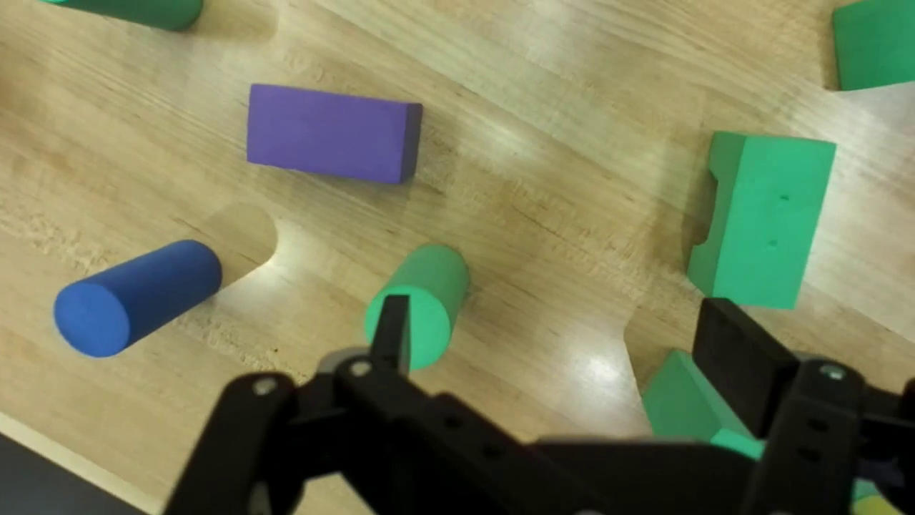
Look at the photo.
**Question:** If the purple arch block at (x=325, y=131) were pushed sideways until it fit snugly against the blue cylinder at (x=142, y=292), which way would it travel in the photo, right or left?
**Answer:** left

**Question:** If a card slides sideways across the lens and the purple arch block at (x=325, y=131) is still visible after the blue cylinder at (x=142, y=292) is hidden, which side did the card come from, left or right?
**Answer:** left

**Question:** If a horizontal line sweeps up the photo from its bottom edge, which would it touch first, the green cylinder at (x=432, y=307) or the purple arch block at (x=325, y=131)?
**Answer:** the green cylinder

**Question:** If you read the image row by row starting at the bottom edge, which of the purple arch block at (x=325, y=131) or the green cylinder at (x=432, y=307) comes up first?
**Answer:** the green cylinder

